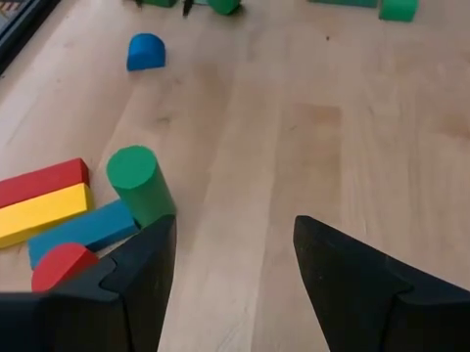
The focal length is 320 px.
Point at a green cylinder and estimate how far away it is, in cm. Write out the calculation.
Location: (140, 184)
Opposite edges: (118, 193), (162, 176)
Span in pixels = sqrt((162 - 118)**2 + (193 - 176)**2) = 47 px
Actual span ~ 2.7 cm
Depth = focal length * actual span / span in pixels = 320 * 2.7 / 47 = 18.4 cm
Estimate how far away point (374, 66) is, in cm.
28.5
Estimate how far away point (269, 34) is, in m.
0.326
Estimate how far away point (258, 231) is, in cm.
21.6
